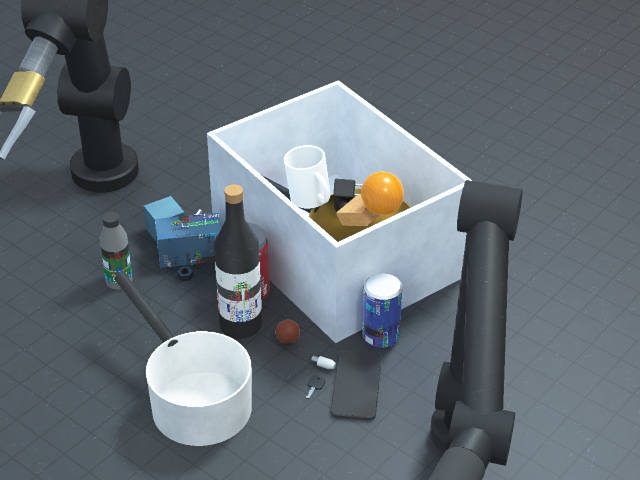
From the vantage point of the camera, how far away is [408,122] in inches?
111.33

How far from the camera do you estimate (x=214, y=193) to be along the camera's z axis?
8.186ft

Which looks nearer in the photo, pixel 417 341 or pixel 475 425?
pixel 475 425

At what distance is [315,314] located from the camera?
2334 mm

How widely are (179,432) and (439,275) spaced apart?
576mm

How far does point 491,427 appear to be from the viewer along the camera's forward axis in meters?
1.83

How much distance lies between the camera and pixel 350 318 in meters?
2.30

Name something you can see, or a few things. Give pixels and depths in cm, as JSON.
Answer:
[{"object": "phone", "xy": [356, 385], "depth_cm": 222.2}, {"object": "can", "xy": [382, 310], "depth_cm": 224.0}]

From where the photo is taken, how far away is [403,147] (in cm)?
243.5

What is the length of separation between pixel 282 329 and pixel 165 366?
21.7cm

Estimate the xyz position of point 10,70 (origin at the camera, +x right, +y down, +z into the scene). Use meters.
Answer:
(-0.701, -0.384, 2.986)

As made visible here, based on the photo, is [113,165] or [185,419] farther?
[113,165]

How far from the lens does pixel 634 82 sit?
294.7cm

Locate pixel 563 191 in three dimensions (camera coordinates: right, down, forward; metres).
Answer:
(0.488, -0.097, 2.643)

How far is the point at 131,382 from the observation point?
223.9 cm

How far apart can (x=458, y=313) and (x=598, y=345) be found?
41.6 cm

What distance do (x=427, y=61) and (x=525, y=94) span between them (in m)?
0.25

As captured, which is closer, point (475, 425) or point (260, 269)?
point (475, 425)
